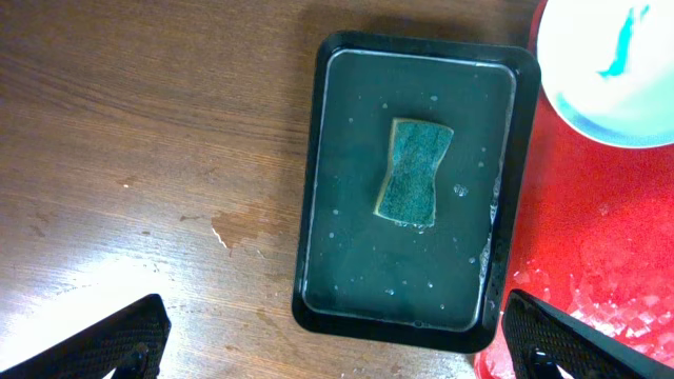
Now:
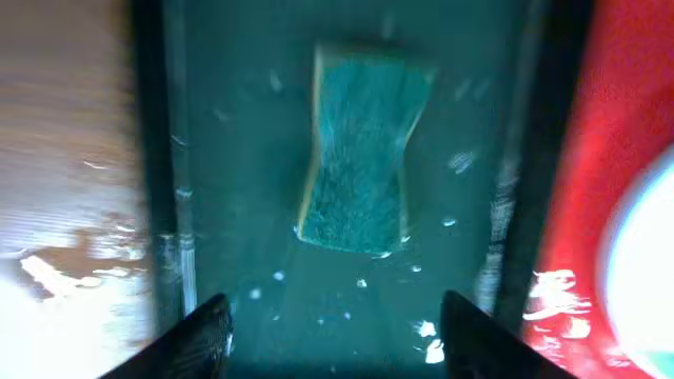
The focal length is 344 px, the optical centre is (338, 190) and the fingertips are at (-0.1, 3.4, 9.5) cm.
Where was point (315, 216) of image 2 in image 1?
[386, 201]
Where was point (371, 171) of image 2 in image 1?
[418, 178]
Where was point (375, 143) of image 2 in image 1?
[421, 164]
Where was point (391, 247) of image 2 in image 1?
[426, 222]
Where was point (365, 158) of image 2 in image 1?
[415, 171]
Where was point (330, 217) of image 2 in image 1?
[394, 202]
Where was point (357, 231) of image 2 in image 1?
[409, 210]
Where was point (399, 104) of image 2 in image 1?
[435, 145]
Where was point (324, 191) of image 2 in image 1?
[392, 188]
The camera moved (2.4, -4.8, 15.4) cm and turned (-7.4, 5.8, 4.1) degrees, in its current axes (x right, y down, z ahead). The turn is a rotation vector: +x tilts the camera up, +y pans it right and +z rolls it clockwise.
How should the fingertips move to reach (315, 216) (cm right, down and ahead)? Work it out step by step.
Same point in image 1: (386, 201)
Lens distortion: small
With the camera's turn undone = (386, 201) rotated by (7.4, -5.8, -4.1) degrees = (350, 154)
Disparity in y = 154 − 216 = -62 px
Pixels from centre = 154 − 190 = -36 px
Depth = (focal length × move down − pixels from centre × move ahead) ÷ disparity = (344 × (-4.8) − (-36) × 15.4) ÷ (-62) = (-1651.2 − (-554.4)) ÷ (-62) = -1096.8 ÷ (-62) = 17.7 cm
Right of the camera = (x − centre x) × depth ÷ focal length = (315 − 338) × 17.7 ÷ 344 = -1.2 cm
Down from the camera = (y − centre y) × depth ÷ focal length = (216 − 190) × 17.7 ÷ 344 = 1.3 cm
Offset = (right, down, depth) − fingertips = (-1.2, 1.3, 17.7) − (-0.1, 3.4, 9.5) = (-1.1, -2.1, 8.2) cm
Would the fingertips close on that exact spot? no
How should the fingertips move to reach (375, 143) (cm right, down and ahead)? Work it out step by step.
Same point in image 1: (421, 164)
Lens distortion: small
With the camera's turn undone = (421, 164) rotated by (7.4, -5.8, -4.1) degrees = (382, 115)
Disparity in y = 115 − 143 = -28 px
Pixels from centre = 115 − 190 = -75 px
Depth = (focal length × move down − pixels from centre × move ahead) ÷ disparity = (344 × (-4.8) − (-75) × 15.4) ÷ (-28) = (-1651.2 − (-1155)) ÷ (-28) = -496.2 ÷ (-28) = 17.7 cm
Right of the camera = (x − centre x) × depth ÷ focal length = (375 − 338) × 17.7 ÷ 344 = 1.9 cm
Down from the camera = (y − centre y) × depth ÷ focal length = (143 − 190) × 17.7 ÷ 344 = -2.4 cm
Offset = (right, down, depth) − fingertips = (1.9, -2.4, 17.7) − (-0.1, 3.4, 9.5) = (2.0, -5.8, 8.2) cm
Would the fingertips close on that exact spot? no
